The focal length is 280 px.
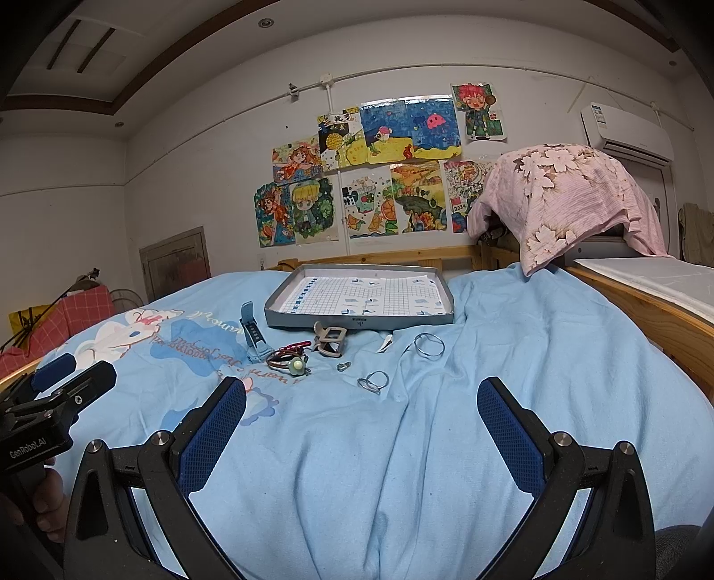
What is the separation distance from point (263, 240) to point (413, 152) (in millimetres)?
977

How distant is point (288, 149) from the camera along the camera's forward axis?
1354 millimetres

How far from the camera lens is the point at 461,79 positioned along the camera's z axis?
1034 millimetres

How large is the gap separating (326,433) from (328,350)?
0.22 metres

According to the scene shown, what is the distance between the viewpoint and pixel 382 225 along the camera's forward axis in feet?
4.46

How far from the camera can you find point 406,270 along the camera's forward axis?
66.4cm

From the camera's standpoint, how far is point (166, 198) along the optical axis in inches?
64.58

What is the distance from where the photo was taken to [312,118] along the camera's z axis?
1.27 metres

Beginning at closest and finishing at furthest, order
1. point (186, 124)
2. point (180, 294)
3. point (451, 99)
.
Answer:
point (180, 294), point (451, 99), point (186, 124)

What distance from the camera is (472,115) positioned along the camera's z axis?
3.573 ft

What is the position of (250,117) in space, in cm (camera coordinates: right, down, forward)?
(-68.8, -115.5, 134.2)

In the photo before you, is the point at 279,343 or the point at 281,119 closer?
the point at 279,343

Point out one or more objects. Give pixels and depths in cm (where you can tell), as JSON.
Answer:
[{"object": "grey clip", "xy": [330, 341], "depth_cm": 41.3}, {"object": "red checked cloth", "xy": [76, 312]}, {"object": "tiny ring", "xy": [342, 366]}, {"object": "pink flowered cloth", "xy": [562, 200], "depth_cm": 47.0}, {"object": "wooden bed rail", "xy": [647, 308]}, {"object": "wire hoop", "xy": [429, 345]}]

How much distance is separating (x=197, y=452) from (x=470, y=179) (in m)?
1.44

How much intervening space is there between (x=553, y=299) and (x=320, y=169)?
132.7 cm

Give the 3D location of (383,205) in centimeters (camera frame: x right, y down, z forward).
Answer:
(12.1, -48.5, 133.0)

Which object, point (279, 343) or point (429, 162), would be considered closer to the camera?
point (279, 343)

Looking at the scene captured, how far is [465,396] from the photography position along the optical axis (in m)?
0.25
